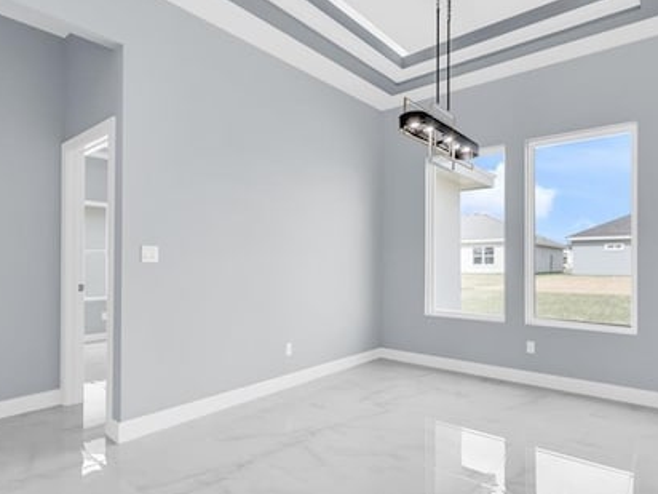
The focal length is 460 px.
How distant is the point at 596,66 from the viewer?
4310 mm

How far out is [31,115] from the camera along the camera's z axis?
3.88 meters

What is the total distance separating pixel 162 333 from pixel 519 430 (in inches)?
110

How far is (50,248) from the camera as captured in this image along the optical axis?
3991mm

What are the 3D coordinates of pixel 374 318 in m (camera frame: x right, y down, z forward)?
(0.58, 0.92, 5.80)

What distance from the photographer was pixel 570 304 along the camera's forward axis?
4.49 metres

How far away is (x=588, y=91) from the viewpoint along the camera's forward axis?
4356 millimetres

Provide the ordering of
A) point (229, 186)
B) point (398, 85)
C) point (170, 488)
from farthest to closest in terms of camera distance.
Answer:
point (398, 85) > point (229, 186) > point (170, 488)

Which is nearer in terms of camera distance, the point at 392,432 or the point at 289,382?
the point at 392,432

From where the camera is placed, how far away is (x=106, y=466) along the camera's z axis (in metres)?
2.81

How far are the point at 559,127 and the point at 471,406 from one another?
9.33 feet

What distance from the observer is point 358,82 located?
16.8ft

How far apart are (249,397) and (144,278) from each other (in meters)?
1.50

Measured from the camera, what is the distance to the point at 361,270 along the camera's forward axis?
18.4ft

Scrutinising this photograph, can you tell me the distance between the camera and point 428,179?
18.2 feet

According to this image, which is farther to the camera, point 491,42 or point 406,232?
point 406,232

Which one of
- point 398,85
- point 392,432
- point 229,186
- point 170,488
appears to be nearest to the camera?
point 170,488

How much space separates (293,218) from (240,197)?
73 cm

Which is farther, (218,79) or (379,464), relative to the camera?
(218,79)

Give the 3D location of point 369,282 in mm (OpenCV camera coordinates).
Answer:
(517, 448, 5732)

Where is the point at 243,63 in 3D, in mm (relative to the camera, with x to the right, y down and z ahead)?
(-768, -1653, 4162)

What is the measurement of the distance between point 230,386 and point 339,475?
1.57m

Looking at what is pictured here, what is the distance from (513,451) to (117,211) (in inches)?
126
